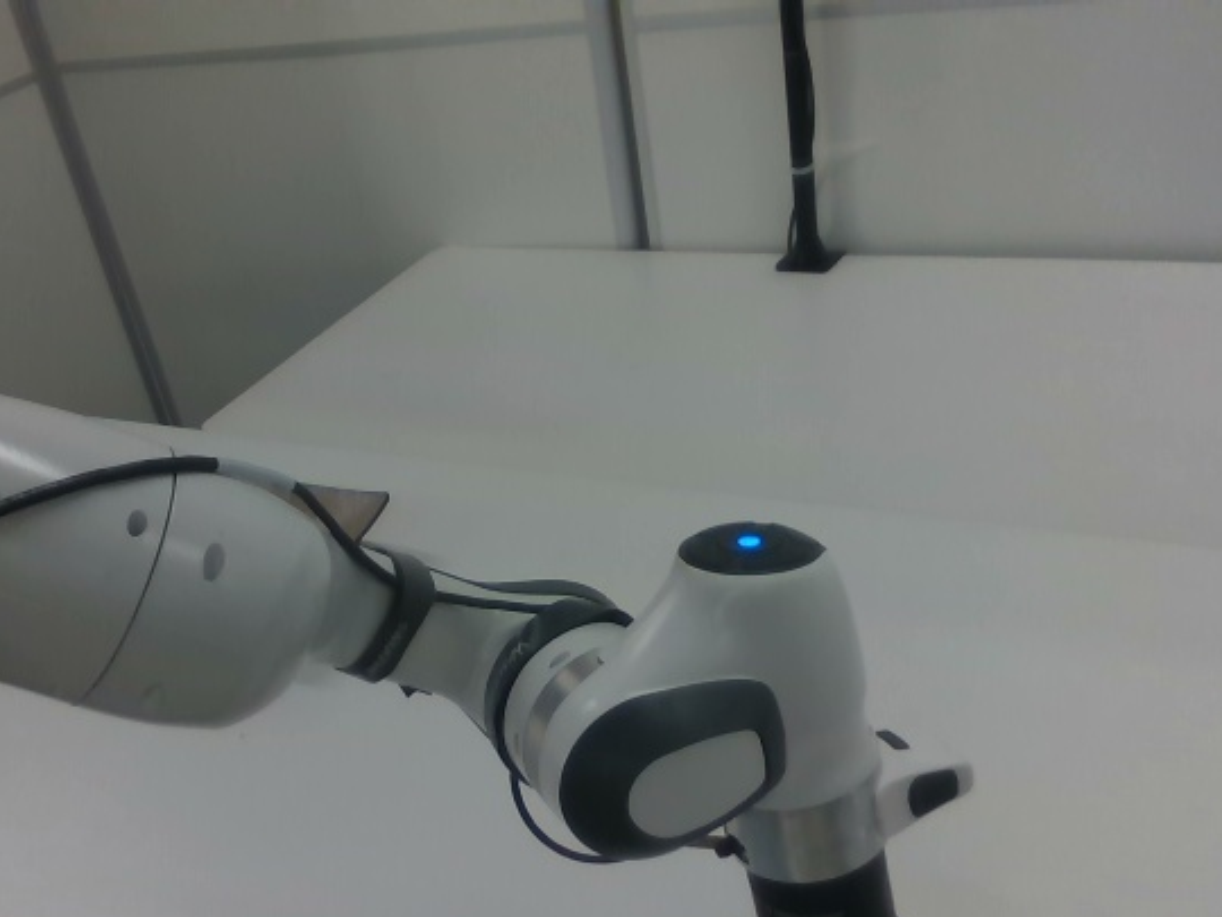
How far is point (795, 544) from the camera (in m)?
0.650
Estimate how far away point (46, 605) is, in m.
0.492
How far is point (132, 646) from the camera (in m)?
0.505
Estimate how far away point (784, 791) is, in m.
0.673
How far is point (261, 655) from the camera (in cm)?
53.2
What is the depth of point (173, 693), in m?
0.523
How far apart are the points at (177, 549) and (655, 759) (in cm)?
23.4
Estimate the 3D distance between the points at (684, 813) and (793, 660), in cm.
8.8
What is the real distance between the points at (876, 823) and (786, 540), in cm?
15.8
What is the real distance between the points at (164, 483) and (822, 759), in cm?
34.4
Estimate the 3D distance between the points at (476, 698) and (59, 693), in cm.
24.4
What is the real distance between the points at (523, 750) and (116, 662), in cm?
22.4
